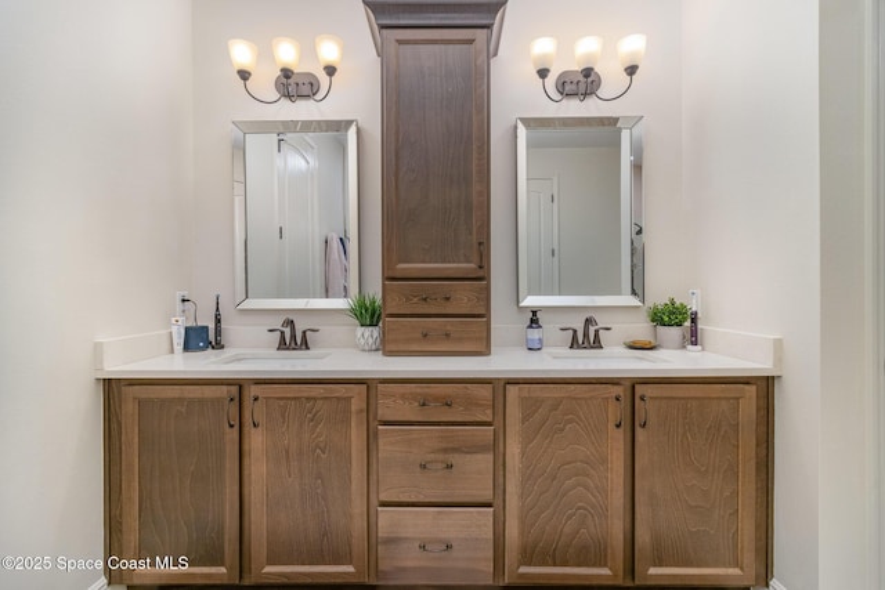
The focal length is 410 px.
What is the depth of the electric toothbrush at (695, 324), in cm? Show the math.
Edges: (694, 289), (693, 351)
Actual size across the line of sight ≈ 27.8 cm
Size in pixels = √((694 − 693)² + (351 − 289)²) = 62 px
Depth = focal length × actual size / size in pixels = 410 × 27.8 / 62 = 183.8 cm
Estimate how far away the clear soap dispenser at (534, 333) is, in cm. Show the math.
Edges: (533, 309), (534, 351)
Actual size across the line of sight ≈ 19.2 cm
Size in pixels = √((534 − 533)² + (351 − 309)²) = 42 px
Depth = focal length × actual size / size in pixels = 410 × 19.2 / 42 = 187.4 cm
